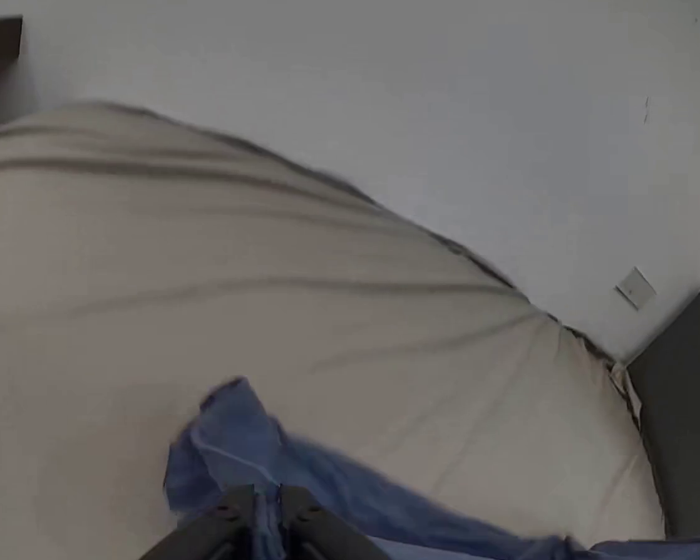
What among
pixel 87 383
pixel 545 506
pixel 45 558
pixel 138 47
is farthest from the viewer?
pixel 138 47

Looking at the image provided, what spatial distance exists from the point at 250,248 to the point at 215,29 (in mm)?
577

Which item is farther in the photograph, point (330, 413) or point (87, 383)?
point (330, 413)

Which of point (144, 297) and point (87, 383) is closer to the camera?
point (87, 383)

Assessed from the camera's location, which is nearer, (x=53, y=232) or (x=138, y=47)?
(x=53, y=232)

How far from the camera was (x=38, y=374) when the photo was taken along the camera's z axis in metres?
0.219

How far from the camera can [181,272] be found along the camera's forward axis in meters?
0.401

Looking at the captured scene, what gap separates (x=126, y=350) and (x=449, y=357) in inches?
18.04

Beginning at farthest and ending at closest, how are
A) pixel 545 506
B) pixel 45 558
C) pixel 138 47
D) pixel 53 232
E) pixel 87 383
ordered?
pixel 138 47 → pixel 545 506 → pixel 53 232 → pixel 87 383 → pixel 45 558

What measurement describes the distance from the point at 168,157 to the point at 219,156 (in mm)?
120

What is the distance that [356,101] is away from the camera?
75.8 centimetres

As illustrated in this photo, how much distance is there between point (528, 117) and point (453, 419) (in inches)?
27.46

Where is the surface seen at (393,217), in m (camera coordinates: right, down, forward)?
(0.110, -0.156, 0.884)

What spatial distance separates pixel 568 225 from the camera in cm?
87.6

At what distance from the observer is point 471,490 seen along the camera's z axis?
36.9cm

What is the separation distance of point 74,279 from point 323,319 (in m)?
0.312

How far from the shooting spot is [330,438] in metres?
0.329

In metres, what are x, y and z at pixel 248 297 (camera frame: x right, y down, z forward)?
(-0.123, 0.021, 0.423)

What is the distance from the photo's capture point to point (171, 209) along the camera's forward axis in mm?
489

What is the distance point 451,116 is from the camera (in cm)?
76.1

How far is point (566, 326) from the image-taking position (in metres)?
1.062

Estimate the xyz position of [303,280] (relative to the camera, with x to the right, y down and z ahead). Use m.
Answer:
(-0.066, 0.001, 0.503)

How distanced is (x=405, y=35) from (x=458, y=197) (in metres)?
0.401
